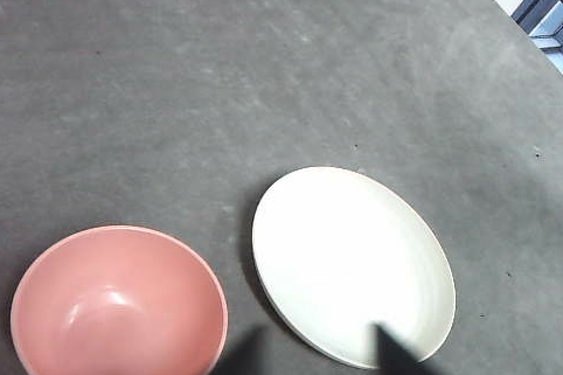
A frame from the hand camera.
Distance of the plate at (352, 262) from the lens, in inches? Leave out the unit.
18.9
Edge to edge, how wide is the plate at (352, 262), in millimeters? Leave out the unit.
197
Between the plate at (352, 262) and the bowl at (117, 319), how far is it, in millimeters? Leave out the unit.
208
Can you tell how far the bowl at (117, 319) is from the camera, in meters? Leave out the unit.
0.352
